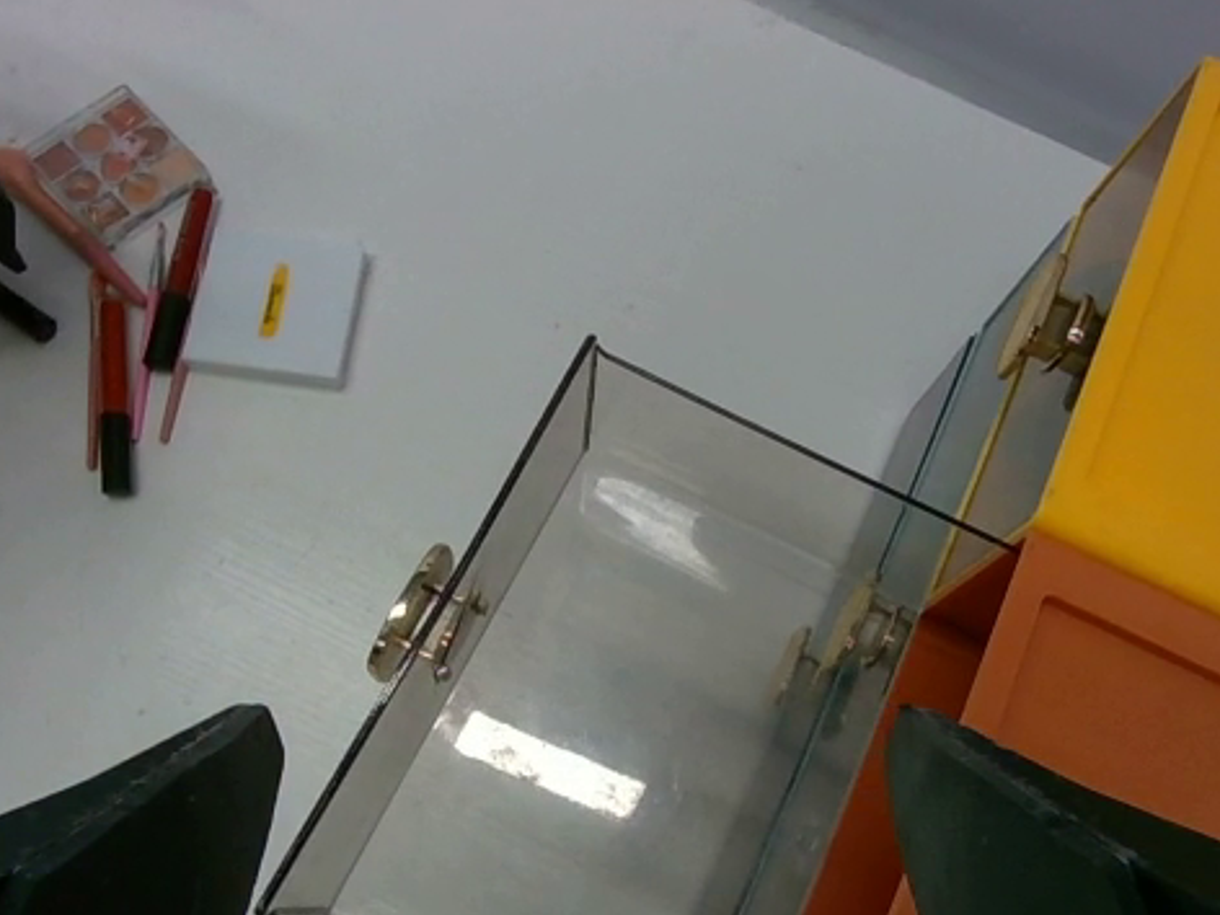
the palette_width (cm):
7
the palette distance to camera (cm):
51
